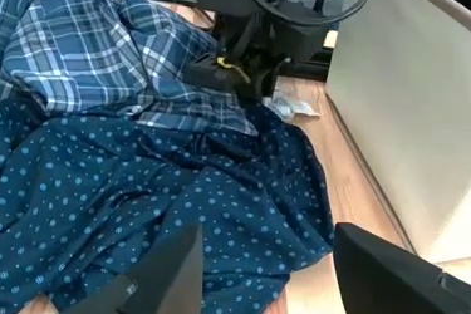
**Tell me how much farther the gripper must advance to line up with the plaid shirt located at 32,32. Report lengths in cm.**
30.7cm

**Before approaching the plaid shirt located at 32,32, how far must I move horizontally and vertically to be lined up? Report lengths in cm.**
left: 20.7cm, then up: 4.4cm

